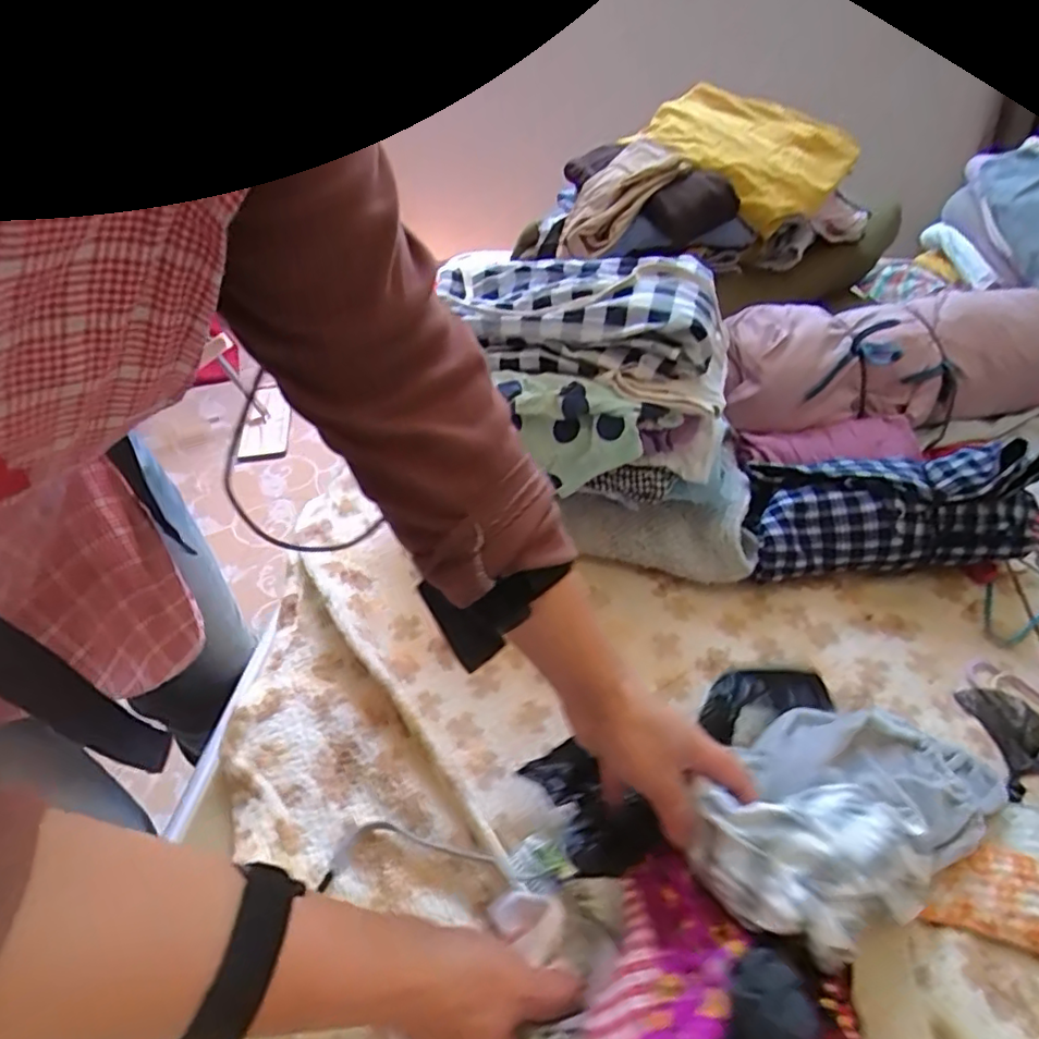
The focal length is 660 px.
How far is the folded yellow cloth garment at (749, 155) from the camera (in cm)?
90.7
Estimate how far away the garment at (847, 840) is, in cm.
46.1
